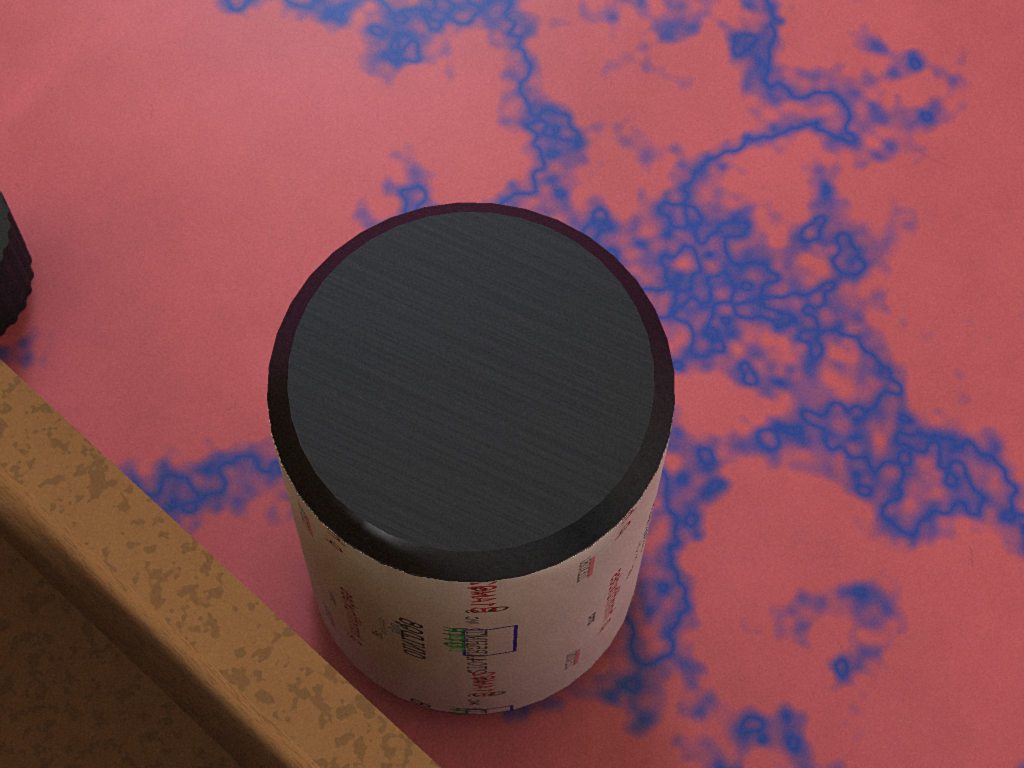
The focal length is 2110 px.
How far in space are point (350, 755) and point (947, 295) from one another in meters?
0.225

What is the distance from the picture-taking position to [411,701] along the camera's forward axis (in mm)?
462

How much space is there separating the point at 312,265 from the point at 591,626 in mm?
128

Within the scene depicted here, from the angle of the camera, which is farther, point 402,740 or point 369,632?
point 369,632

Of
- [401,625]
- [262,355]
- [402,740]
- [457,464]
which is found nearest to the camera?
[402,740]

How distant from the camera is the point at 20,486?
363 mm

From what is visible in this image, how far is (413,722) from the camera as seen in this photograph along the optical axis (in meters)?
0.466

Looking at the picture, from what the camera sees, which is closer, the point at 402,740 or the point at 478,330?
the point at 402,740

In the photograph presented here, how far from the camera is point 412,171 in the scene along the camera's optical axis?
517 mm

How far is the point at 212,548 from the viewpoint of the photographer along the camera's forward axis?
0.480 meters

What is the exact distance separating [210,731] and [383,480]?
0.351ft

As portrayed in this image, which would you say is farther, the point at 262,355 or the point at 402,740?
the point at 262,355

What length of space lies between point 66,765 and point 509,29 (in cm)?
21.1

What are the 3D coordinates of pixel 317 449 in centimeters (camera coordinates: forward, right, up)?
(37.3, -3.4, -1.2)

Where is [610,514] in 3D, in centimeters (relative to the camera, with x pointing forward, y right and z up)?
(37.1, 1.7, -2.3)

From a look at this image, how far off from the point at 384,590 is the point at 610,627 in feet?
0.261

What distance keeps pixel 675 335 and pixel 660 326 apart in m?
0.116

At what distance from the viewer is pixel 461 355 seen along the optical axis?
14.95 inches

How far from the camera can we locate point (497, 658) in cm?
41.9

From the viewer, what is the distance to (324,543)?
0.385 m

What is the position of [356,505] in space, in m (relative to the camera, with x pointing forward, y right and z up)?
(0.369, -0.027, -0.021)

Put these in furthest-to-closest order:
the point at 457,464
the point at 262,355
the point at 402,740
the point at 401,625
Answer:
the point at 262,355 → the point at 401,625 → the point at 457,464 → the point at 402,740

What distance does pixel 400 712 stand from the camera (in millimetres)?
467
